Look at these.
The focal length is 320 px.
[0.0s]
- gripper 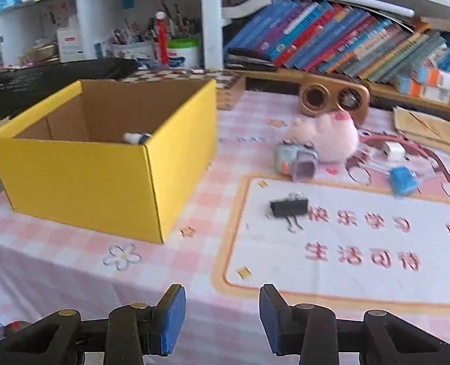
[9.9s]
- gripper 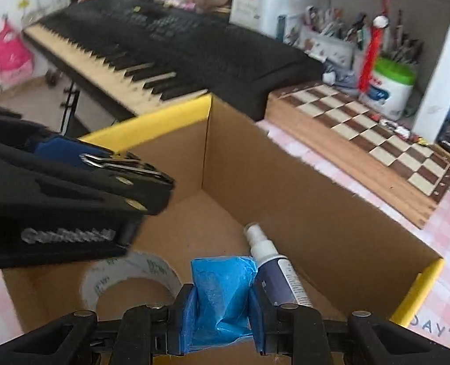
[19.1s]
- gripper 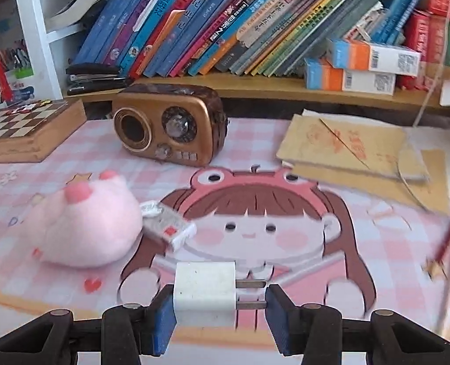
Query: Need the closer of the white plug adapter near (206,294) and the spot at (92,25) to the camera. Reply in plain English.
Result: That's the white plug adapter near (206,294).
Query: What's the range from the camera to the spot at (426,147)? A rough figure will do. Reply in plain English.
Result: 15 inches or so.
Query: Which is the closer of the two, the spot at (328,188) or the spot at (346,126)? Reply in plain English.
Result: the spot at (328,188)
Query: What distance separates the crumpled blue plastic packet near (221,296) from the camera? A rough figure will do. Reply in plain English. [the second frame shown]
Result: 5 inches or so.
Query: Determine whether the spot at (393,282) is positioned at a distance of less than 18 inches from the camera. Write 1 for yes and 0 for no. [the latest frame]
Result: 1
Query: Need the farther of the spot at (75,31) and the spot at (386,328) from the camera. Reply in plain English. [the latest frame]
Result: The spot at (75,31), I'd say.
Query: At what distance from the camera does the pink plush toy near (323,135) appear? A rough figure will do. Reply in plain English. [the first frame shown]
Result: About 18 inches.
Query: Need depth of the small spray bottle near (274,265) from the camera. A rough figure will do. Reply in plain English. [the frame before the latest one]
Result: That's 10 inches.
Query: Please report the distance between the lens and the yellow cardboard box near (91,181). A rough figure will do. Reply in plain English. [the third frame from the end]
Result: Roughly 13 inches from the viewpoint.
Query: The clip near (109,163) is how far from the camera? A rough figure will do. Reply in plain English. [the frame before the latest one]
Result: About 6 inches.
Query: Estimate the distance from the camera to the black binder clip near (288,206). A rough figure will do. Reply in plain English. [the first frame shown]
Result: About 15 inches.
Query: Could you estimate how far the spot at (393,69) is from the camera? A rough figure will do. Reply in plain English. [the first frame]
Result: I'd say 29 inches.
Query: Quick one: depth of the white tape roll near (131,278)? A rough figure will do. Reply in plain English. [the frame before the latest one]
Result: It's roughly 11 inches from the lens.
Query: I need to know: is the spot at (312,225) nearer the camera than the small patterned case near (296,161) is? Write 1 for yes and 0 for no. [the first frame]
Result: 1
